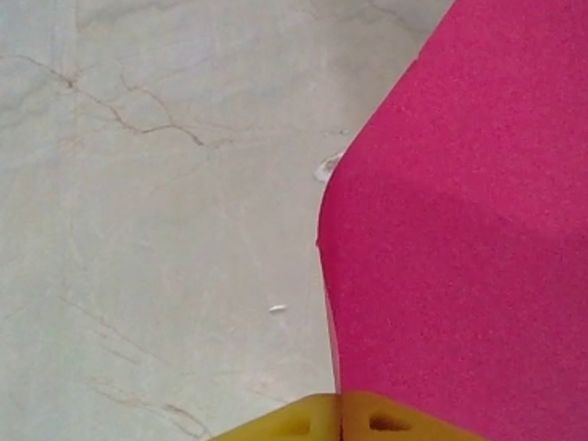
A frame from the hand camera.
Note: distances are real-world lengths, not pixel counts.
Q: How far is the spot at (230, 247) to the spot at (408, 18)? Reply in plain English.
A: Somewhere around 69 mm.
Q: Need the closer of the spot at (82, 408) and the spot at (408, 18) to the camera. Reply in plain English.
A: The spot at (408, 18), it seems.
Q: What is the distance between the camera and the spot at (230, 247)? Reply in plain English.
A: It's about 155 mm away.
Q: Need to know if the spot at (105, 131) is further from the camera than the spot at (431, 223).
A: Yes
Q: Compute the depth of the spot at (98, 328) in camera coordinates. Reply in plain English.
A: Maybe 172 mm.
Q: How far back from the lens is the spot at (128, 118)? Reply in plain English.
A: The depth is 174 mm.
